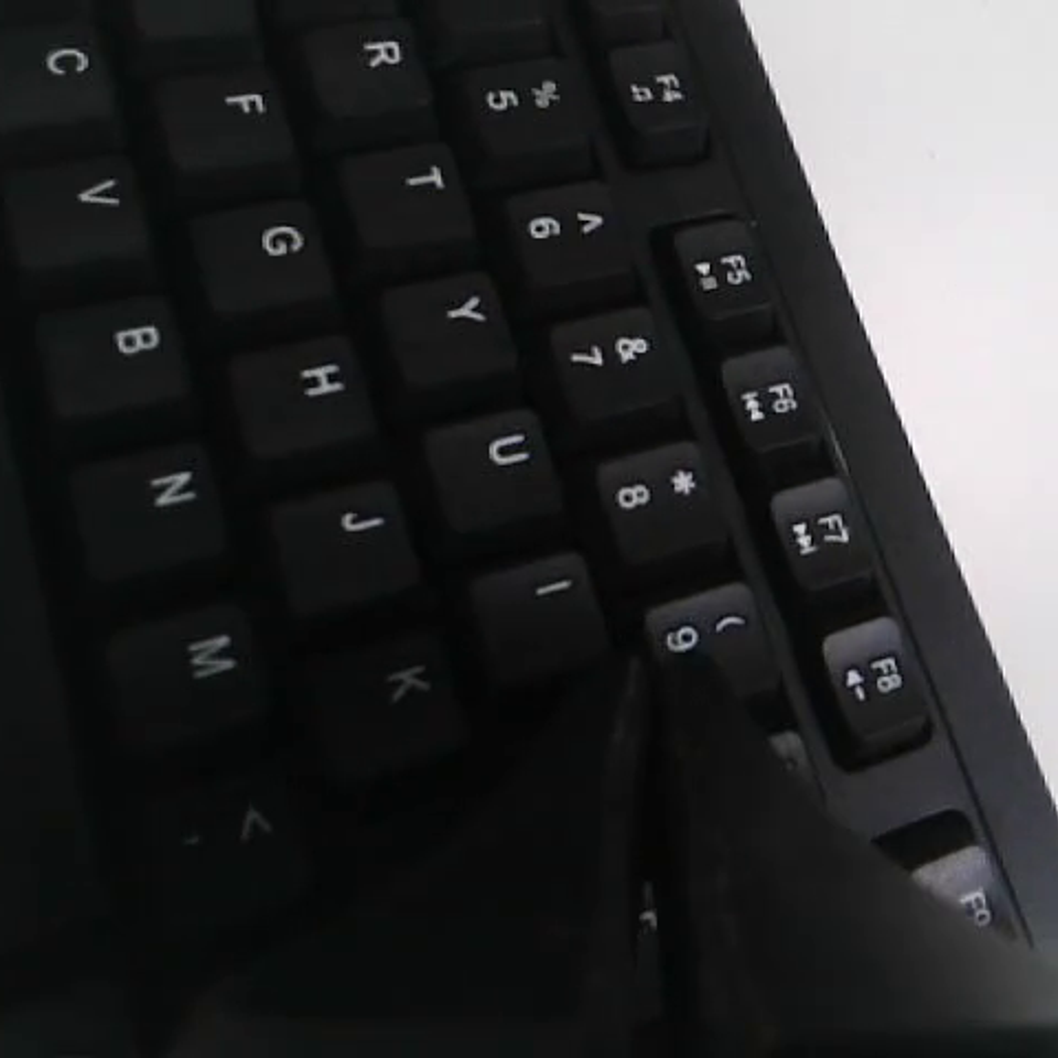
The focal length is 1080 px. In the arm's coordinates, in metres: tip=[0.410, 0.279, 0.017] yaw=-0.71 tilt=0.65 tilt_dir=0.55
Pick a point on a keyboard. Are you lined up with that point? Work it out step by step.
Keyboard: at (406, 362)
Spot straight below the gripper: (636, 788)
Error right in the picture ≈ -0.030 m
Error up in the picture ≈ 0.050 m
Picture right, in the arm's axes = (cos(yaw), sin(yaw)) = (cos(-0.71), sin(-0.71)) = (0.758, -0.652)
Picture up, in the arm's axes = (-sin(yaw), cos(yaw)) = (0.652, 0.758)
Move = error right × picture right + error up × picture up = -0.030 × (0.758, -0.652) + 0.050 × (0.652, 0.758) = (0.010, 0.057) m
Target = tip + move = (0.410, 0.279) + (0.010, 0.057) = (0.420, 0.336) m
Distance to move = √(0.010² + 0.057²) = 0.058 m
Lined up (within 0.02 m)? 0.058 ≥ 0.02, so no
